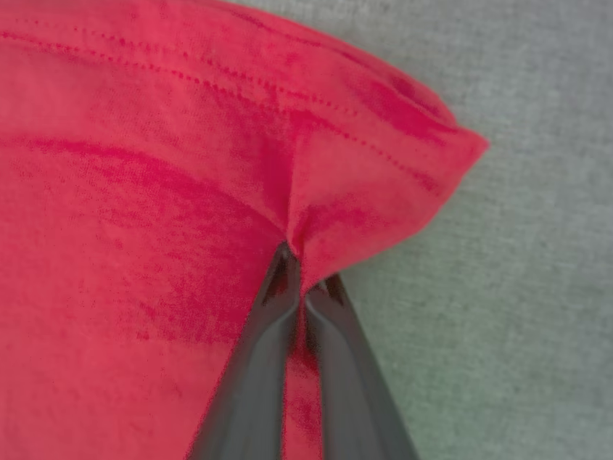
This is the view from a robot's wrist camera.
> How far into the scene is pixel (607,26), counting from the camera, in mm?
About 89 mm
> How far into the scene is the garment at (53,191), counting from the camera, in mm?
About 95 mm
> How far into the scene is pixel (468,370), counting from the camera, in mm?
About 105 mm
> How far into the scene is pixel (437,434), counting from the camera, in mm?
About 110 mm
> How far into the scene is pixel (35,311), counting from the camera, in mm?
About 97 mm
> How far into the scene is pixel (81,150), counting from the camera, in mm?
About 94 mm
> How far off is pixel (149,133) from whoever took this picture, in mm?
About 93 mm
